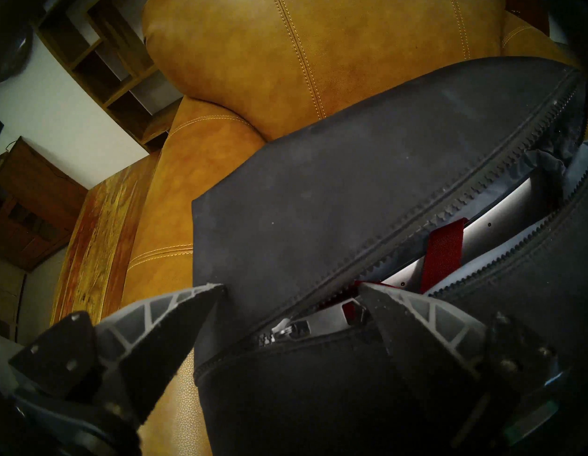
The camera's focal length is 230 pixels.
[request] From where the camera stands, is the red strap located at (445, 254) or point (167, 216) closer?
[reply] the red strap located at (445, 254)
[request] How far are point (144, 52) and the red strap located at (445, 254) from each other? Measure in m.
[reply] about 1.564 m
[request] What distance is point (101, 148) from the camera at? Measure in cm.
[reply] about 148.5 cm
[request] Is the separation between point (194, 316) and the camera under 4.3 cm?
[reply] no
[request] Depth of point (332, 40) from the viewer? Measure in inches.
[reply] about 12.5 in
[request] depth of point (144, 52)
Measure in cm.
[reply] about 99.3 cm
